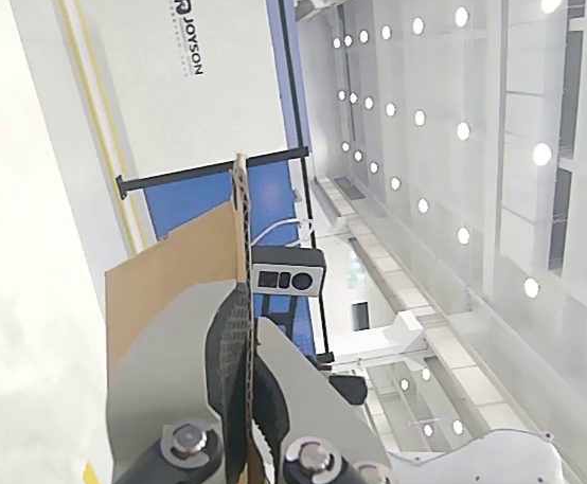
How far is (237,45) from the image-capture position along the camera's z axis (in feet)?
9.846

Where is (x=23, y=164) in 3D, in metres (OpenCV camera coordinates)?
(-0.311, -0.091, 0.581)

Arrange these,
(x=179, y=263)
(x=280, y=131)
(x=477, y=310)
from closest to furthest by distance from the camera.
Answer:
1. (x=179, y=263)
2. (x=280, y=131)
3. (x=477, y=310)

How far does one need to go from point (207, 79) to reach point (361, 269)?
520.1cm

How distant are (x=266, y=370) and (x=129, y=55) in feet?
10.507

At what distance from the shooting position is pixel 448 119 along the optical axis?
22.669 feet

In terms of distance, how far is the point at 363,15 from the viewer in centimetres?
782.1

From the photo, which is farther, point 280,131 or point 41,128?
point 280,131

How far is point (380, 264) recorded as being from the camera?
805.4cm

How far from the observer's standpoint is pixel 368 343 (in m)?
6.832

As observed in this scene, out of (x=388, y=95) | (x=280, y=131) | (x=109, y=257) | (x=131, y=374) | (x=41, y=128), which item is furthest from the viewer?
(x=388, y=95)

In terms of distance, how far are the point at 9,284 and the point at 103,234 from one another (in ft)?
7.795

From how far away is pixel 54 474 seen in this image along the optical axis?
0.499 metres

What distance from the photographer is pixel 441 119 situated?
7026mm

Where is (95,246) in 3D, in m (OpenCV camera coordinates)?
(-1.011, 0.016, 2.559)

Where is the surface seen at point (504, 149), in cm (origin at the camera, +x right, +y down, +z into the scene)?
(234.1, -100.5, 600.5)

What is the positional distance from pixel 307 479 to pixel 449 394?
22.314 ft

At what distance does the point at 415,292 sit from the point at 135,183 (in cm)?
541.5

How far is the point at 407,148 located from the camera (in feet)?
25.994

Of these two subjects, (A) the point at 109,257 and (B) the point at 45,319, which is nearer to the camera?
(B) the point at 45,319

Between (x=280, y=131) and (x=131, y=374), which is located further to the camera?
(x=280, y=131)

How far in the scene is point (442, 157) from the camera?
281.21 inches

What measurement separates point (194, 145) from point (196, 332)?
315.7cm
